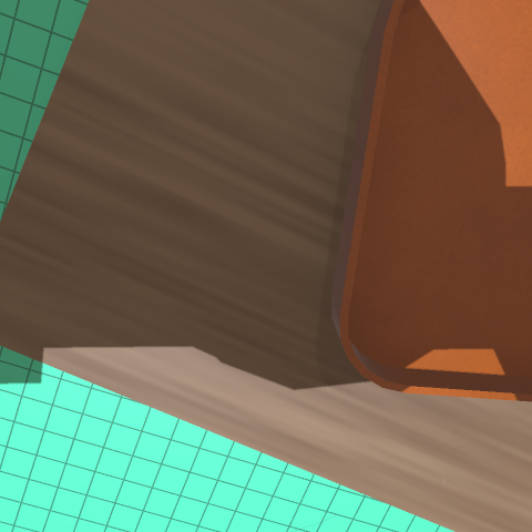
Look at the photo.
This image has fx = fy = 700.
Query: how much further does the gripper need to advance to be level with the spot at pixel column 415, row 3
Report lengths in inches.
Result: Still 3.2in.
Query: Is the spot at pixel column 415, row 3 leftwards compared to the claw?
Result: no
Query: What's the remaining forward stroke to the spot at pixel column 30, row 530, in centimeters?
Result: Approximately 8.5cm.
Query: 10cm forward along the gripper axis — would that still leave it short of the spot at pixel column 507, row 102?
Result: no
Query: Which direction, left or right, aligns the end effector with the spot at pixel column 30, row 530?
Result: The answer is left.
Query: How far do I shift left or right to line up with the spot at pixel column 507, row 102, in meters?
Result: Something like 0.064m right.
